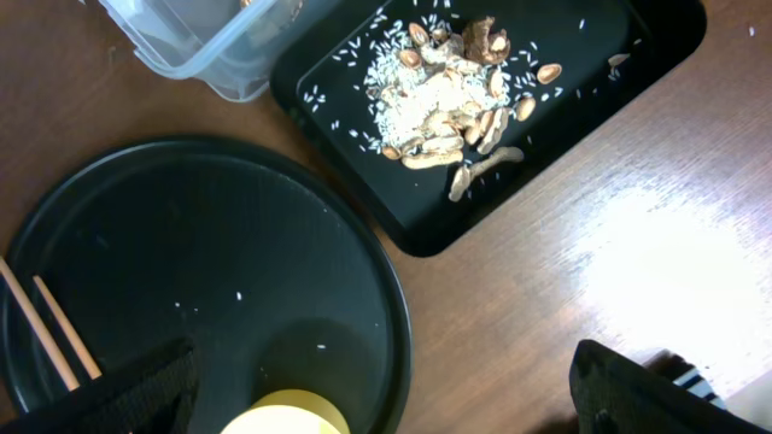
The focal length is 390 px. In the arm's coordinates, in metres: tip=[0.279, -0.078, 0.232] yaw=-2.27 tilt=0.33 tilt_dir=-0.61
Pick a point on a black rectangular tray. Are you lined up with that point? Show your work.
Black rectangular tray: pixel (653, 29)
Spot straight below the gripper: (393, 233)
Error right in the image ≈ 0.200 m
Error up in the image ≈ 0.159 m
Image right, in the arm's axes = (cos(yaw), sin(yaw)) = (cos(-2.27), sin(-2.27)) = (-0.644, -0.765)
Image up, in the arm's axes = (-sin(yaw), cos(yaw)) = (0.765, -0.644)
Move = error right × image right + error up × image up = 0.200 × (-0.644, -0.765) + 0.159 × (0.765, -0.644) = (-0.007, -0.255) m
New position = tip + move = (0.279, -0.078) + (-0.007, -0.255) = (0.272, -0.333) m
Distance to move = √((-0.007)² + (-0.255)²) = 0.255 m
Lined up (within 0.02 m)? 0.255 ≥ 0.02, so no
